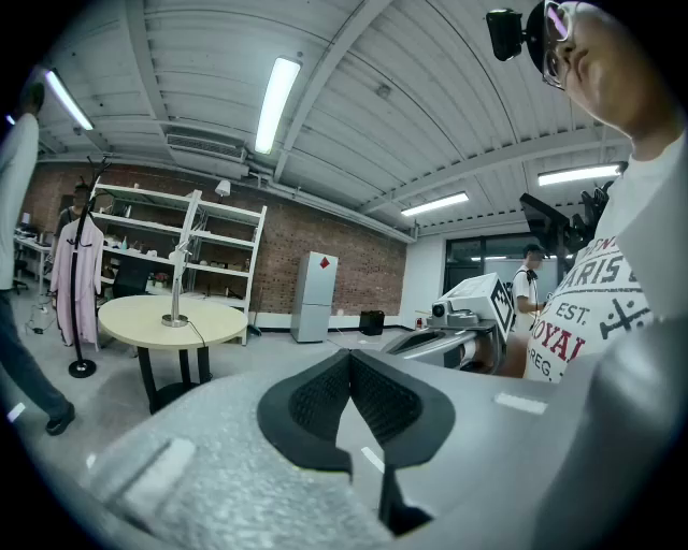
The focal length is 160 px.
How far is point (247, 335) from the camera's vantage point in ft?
7.571

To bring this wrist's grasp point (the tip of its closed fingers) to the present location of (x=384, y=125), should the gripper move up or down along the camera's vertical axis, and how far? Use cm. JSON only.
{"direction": "up", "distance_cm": 164.7}

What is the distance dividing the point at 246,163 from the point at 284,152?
75.0 cm

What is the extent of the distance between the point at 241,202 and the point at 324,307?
2298mm

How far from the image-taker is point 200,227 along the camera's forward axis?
193.7 cm

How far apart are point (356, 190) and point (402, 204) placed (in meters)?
1.007

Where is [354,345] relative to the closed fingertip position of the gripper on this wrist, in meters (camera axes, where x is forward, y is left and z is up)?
(2.603, -0.146, -1.248)

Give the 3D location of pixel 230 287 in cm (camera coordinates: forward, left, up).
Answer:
(231.6, 186.7, -25.5)

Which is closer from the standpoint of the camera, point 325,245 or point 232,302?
point 232,302

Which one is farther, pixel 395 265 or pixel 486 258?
pixel 395 265

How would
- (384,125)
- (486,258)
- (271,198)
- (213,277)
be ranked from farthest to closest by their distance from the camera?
(486,258)
(271,198)
(213,277)
(384,125)

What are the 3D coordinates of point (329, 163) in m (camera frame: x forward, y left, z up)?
(2.194, 0.242, 1.643)

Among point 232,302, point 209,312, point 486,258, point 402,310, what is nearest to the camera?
point 209,312

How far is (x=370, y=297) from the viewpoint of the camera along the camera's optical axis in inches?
151.83

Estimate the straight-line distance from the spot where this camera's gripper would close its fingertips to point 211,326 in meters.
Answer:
1.023

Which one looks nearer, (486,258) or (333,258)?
(333,258)

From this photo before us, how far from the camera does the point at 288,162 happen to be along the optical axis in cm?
223.1

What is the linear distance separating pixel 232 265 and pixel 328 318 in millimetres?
1659

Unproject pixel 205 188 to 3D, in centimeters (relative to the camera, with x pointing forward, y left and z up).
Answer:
(203.2, 232.7, 139.2)

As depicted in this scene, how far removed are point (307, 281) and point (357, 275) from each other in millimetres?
1467

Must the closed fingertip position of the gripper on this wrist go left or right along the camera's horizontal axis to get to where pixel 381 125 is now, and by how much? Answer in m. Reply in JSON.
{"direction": "right", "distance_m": 0.379}

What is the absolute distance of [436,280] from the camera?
369.8 centimetres

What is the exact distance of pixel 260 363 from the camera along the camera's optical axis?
5.375 feet

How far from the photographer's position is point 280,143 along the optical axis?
179.2 cm

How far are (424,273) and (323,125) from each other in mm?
3850

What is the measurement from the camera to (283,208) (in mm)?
2772

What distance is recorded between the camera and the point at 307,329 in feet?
8.044
